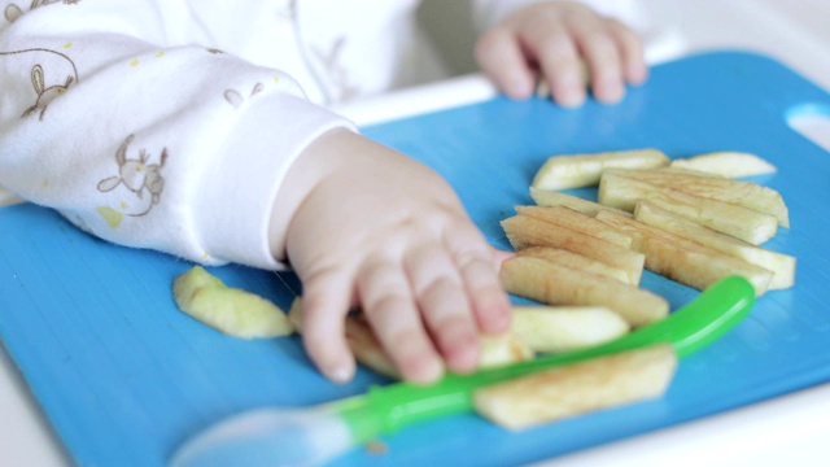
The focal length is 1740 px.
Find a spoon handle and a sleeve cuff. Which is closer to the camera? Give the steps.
Spoon handle: pixel (461, 389), depth: about 45.4 cm
Sleeve cuff: pixel (254, 177), depth: about 50.7 cm
Comparison: 45.4 < 50.7
Closer to the camera: spoon handle
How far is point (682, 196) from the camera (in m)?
0.552
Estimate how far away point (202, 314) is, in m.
0.495
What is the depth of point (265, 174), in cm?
50.6
